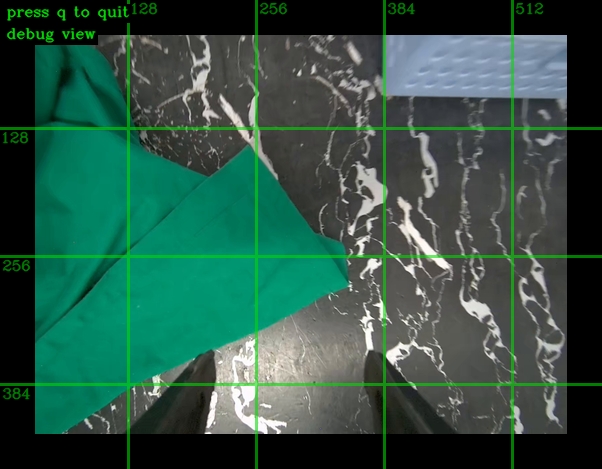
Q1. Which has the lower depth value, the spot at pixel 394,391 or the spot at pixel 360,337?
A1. In the comparison between the spot at pixel 394,391 and the spot at pixel 360,337, the closer to the camera is the spot at pixel 394,391.

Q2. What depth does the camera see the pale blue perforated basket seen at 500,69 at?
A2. Along the camera's viewing axis, the pale blue perforated basket seen at 500,69 is 15.9 cm out.

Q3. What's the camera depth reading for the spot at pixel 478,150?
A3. The estimated depth of the spot at pixel 478,150 from the camera is 20.4 cm.

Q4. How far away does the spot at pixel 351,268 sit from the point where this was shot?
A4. The camera is separated from the spot at pixel 351,268 by 19.8 cm.

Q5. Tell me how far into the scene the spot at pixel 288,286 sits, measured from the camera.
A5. The camera's distance to the spot at pixel 288,286 comes out to 18.5 cm.

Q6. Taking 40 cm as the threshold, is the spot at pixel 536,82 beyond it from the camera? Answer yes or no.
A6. no

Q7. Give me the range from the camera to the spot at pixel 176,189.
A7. From the lens, the spot at pixel 176,189 is about 16.3 cm away.

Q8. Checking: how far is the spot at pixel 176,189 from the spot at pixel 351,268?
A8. Measured in 3D, the distance from the spot at pixel 176,189 to the spot at pixel 351,268 is 15.3 cm.

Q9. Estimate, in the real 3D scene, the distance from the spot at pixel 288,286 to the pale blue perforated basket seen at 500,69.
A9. Measured in 3D, the distance from the spot at pixel 288,286 to the pale blue perforated basket seen at 500,69 is 20.6 cm.

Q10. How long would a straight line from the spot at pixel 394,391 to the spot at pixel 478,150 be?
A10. The spot at pixel 478,150 lies at a distance from the spot at pixel 394,391 of about 21.5 cm.

